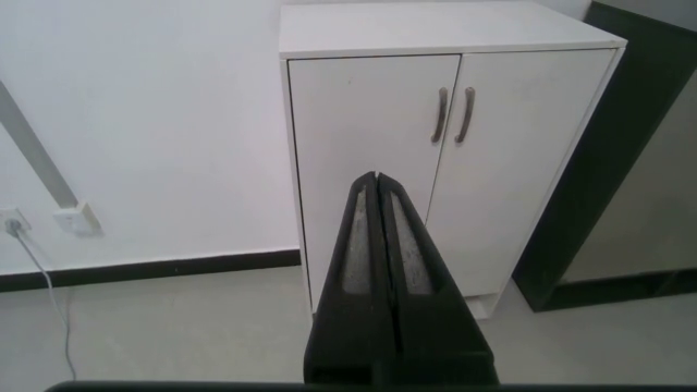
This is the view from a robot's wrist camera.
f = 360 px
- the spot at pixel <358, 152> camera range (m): 0.607
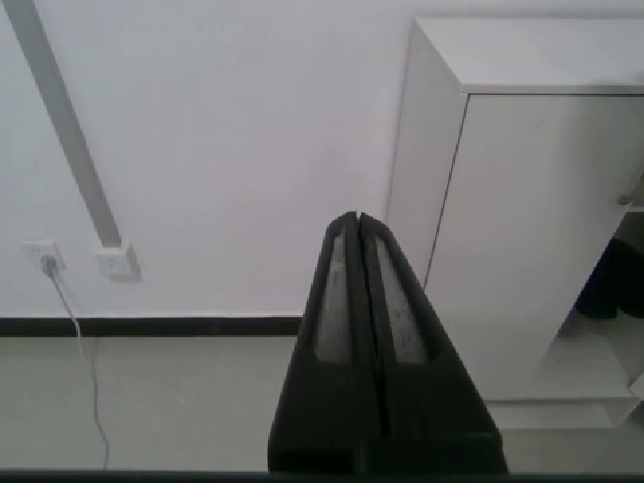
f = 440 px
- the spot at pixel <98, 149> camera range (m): 0.827
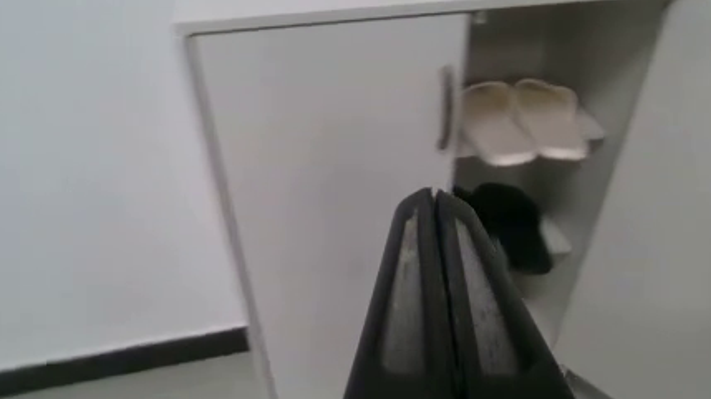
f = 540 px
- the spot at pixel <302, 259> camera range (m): 0.647
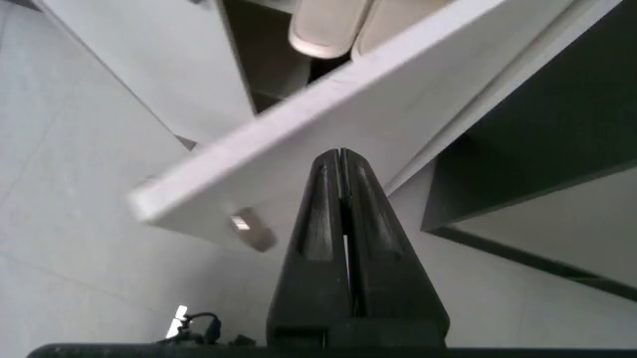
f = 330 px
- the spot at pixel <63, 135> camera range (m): 1.001
